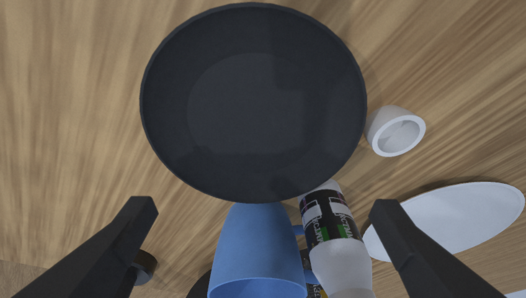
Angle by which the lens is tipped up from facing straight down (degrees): 37
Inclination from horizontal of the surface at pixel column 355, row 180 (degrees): 0
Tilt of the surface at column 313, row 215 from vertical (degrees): 0
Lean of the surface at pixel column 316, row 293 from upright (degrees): 4
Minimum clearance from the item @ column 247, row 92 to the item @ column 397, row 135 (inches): 0.3
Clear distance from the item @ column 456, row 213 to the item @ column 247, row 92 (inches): 3.7
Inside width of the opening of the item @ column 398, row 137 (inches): 1.1
